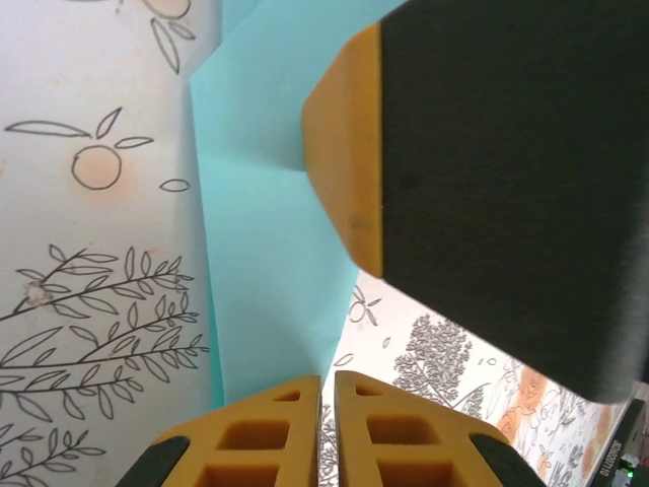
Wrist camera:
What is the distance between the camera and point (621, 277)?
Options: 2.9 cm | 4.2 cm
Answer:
4.2 cm
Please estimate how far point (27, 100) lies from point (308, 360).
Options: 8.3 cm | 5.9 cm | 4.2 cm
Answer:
8.3 cm
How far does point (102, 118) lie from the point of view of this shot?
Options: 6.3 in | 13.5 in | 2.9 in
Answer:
2.9 in
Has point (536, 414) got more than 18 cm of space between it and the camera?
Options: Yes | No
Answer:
Yes
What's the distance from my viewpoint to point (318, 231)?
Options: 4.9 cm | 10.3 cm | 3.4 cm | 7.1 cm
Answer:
10.3 cm
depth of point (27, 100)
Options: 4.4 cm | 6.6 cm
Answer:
6.6 cm
